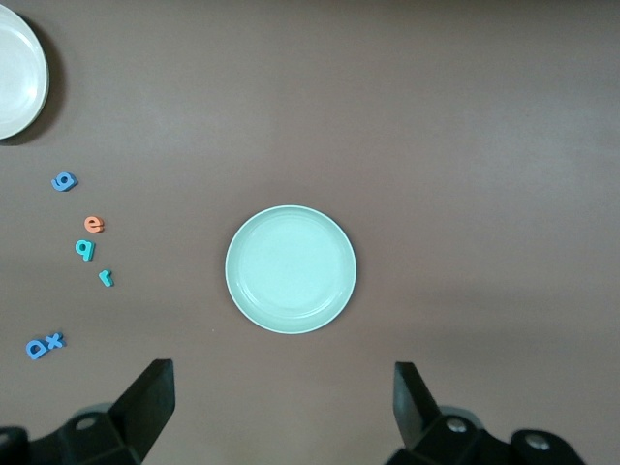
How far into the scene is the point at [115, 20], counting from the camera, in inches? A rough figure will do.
I'd estimate 22 in.
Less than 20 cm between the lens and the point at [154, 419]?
yep
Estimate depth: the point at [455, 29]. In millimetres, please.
The point at [455, 29] sits about 544 mm away.
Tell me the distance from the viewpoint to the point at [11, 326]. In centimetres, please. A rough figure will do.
About 62 cm.
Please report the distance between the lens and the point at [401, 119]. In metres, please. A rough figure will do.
It's about 0.56 m away.
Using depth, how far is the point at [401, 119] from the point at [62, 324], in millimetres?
Roughly 640 mm.
